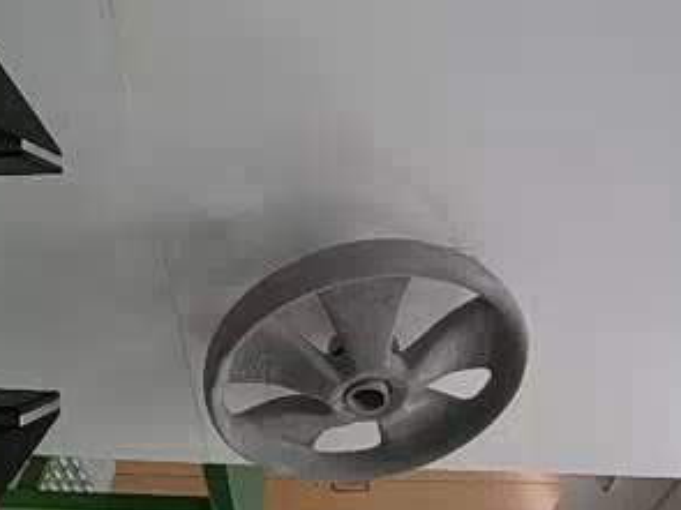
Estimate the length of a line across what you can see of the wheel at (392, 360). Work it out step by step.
Real size ~ 26.6 cm
Endpoints: (206, 360), (525, 360)
Apparent size = 525 - 206 = 319 px
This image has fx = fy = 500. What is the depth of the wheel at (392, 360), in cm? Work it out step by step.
Depth = focal length * real size / apparent size = 500 * 26.6 / 319 = 41.7 cm
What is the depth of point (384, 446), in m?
0.535
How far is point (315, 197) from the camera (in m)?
0.450
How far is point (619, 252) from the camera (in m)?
0.468
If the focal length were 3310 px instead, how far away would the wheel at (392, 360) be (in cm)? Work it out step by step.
Depth = focal length * real size / apparent size = 3310 * 26.6 / 319 = 276.0 cm
